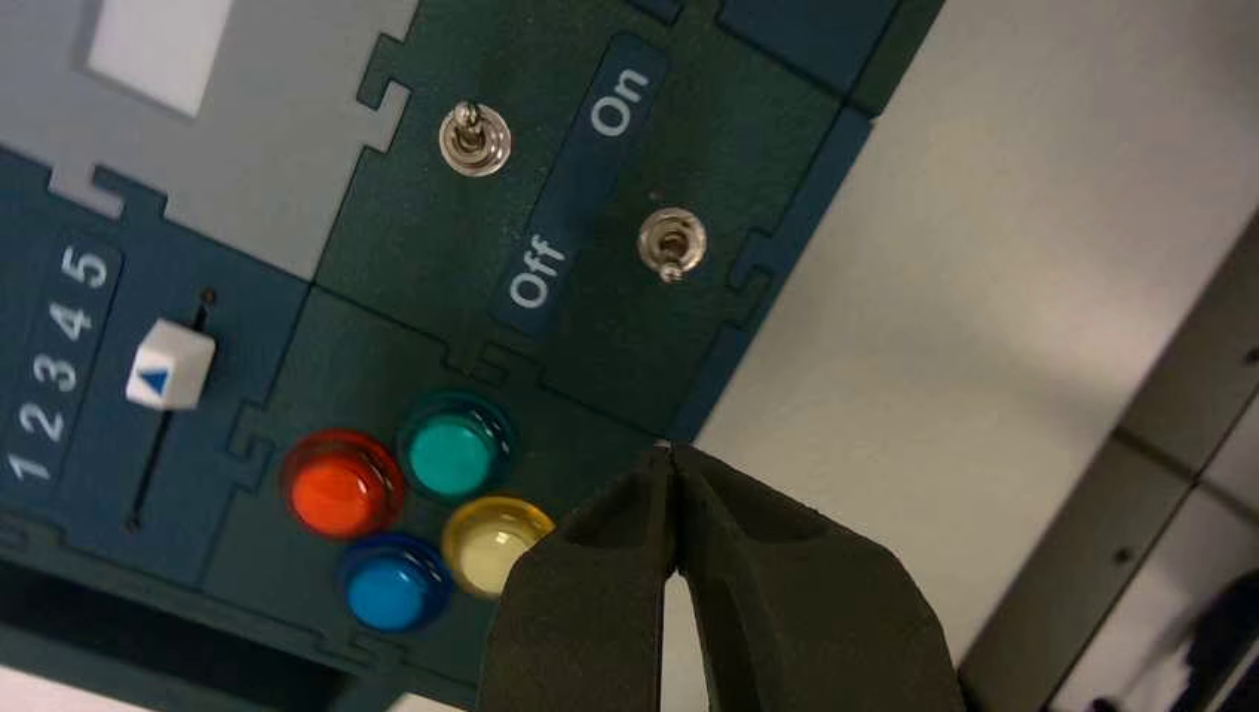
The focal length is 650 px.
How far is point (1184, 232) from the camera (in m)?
0.264
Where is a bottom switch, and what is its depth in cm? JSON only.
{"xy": [671, 242], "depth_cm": 16.3}
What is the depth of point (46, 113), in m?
0.147
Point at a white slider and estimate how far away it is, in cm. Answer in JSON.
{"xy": [169, 367], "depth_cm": 15.1}
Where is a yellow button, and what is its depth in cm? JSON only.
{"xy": [490, 539], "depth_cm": 17.9}
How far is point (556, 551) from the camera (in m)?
0.087
